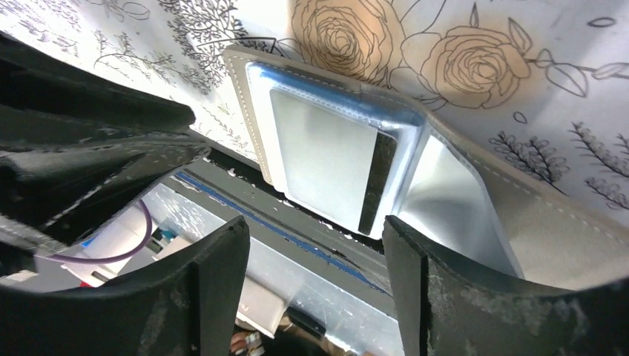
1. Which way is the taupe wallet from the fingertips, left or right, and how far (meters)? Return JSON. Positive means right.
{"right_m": 0.02}
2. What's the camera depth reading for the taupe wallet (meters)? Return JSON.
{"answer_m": 0.13}
